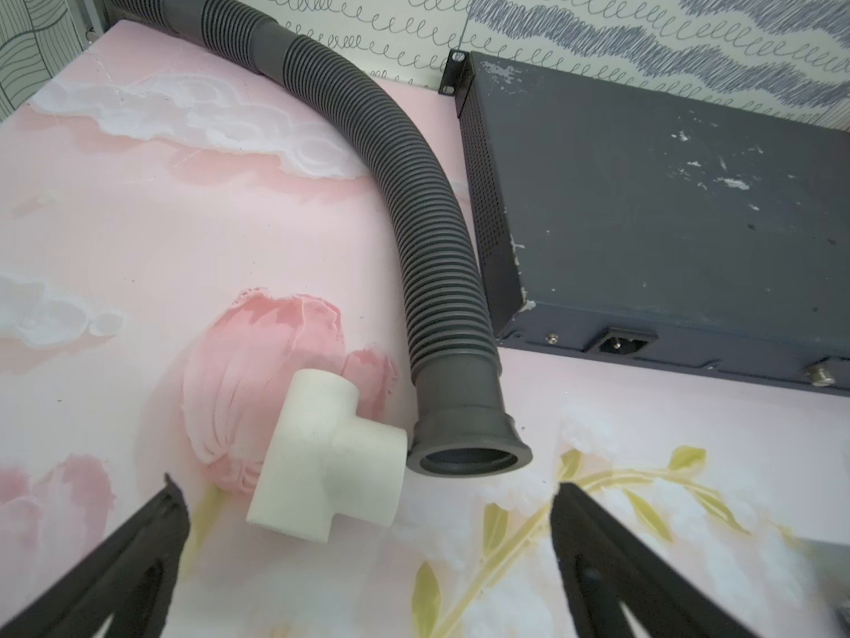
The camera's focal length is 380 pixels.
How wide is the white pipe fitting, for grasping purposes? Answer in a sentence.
That'd be about 58 mm.

